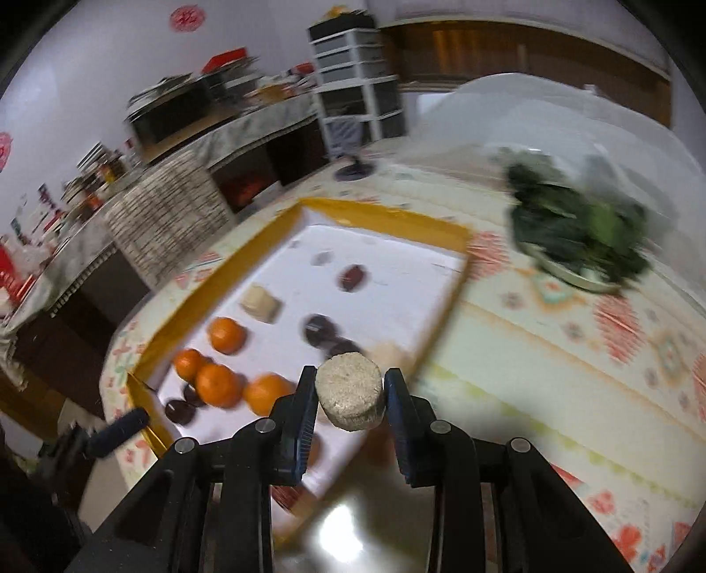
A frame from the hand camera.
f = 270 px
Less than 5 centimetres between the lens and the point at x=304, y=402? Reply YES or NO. NO
